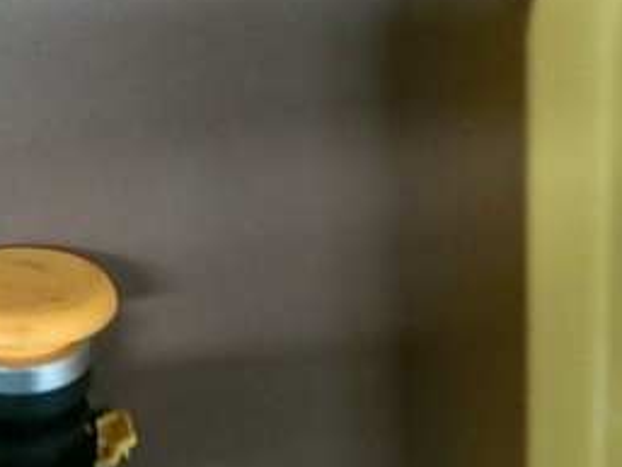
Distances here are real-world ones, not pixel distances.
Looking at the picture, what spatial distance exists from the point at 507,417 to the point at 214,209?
0.273 ft

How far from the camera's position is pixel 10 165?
0.623 feet

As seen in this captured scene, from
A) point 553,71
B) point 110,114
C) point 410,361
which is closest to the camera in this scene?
point 553,71

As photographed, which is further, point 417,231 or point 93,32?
point 417,231

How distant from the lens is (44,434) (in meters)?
0.181

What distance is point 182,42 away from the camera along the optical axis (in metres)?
0.188

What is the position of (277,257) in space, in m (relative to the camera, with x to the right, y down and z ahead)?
(-0.008, 0.005, 0.205)

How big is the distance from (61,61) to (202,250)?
5.0cm

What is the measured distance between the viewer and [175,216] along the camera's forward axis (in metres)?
0.199

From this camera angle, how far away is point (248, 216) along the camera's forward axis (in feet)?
0.659

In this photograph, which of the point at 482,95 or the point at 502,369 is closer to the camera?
the point at 482,95

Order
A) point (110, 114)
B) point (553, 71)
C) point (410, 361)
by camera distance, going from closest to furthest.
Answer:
point (553, 71)
point (110, 114)
point (410, 361)

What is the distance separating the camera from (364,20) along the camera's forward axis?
0.192m

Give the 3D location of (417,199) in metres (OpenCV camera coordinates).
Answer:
(0.021, -0.007, 0.205)

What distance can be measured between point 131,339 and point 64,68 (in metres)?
0.062

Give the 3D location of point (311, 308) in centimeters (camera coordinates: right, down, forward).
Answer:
(-0.1, 1.6, 20.9)

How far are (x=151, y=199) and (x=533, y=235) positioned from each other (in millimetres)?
76

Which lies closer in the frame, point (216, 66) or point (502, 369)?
point (216, 66)

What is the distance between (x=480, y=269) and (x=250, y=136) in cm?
5.8

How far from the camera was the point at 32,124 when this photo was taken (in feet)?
0.616

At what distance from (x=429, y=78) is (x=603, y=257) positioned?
0.048 meters

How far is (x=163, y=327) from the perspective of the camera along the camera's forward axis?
0.206 m

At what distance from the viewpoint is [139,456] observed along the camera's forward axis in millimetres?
215
